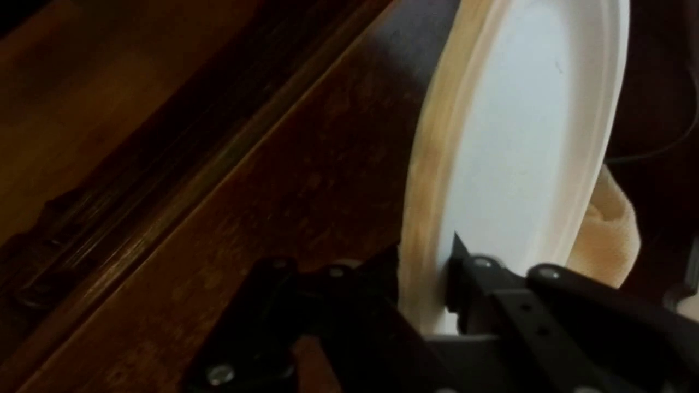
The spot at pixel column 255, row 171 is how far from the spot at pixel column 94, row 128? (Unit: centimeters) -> about 79 centimeters
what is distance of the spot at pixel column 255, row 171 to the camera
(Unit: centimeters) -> about 27 centimeters
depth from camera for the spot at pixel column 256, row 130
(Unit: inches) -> about 11 inches
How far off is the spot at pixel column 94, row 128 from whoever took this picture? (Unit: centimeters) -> about 88 centimeters
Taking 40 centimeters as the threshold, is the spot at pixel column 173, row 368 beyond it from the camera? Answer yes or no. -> no
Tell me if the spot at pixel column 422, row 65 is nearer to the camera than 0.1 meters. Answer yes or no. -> no
